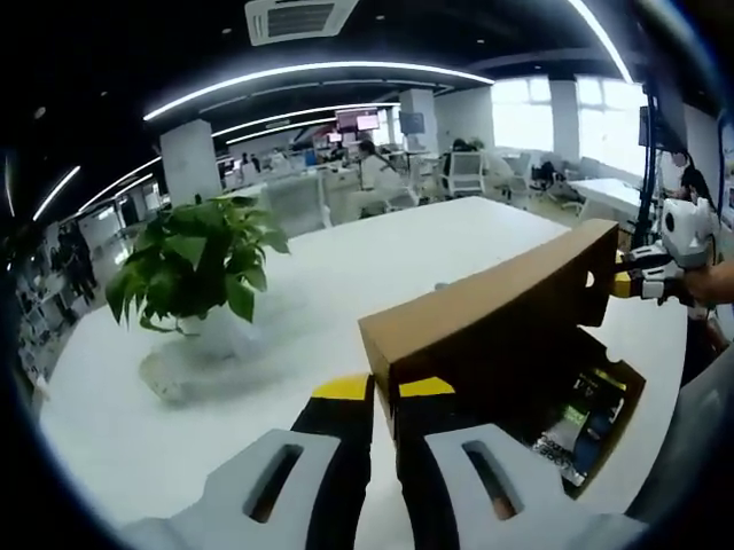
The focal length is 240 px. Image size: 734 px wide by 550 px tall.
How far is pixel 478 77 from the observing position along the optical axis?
13.365 feet

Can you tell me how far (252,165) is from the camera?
468.0cm

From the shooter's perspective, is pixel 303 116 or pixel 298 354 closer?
pixel 298 354

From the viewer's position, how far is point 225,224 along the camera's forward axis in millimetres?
351

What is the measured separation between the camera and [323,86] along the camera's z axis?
4.46 meters

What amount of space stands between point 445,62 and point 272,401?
5898 millimetres

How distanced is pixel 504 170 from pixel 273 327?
3.40 meters

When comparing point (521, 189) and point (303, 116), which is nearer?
point (521, 189)

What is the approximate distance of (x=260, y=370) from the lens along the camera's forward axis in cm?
37.3

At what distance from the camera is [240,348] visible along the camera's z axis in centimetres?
40.7

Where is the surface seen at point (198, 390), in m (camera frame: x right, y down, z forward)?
(-0.337, 0.236, 0.320)

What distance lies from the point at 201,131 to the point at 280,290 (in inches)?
222.44

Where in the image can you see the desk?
(172,435)

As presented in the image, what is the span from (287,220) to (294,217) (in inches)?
2.37

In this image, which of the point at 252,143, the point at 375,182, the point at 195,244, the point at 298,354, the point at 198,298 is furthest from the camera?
the point at 252,143

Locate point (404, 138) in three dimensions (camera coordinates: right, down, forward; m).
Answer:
(0.443, -2.110, 3.635)

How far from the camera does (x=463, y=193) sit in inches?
116.41

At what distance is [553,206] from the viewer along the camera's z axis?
3339 mm
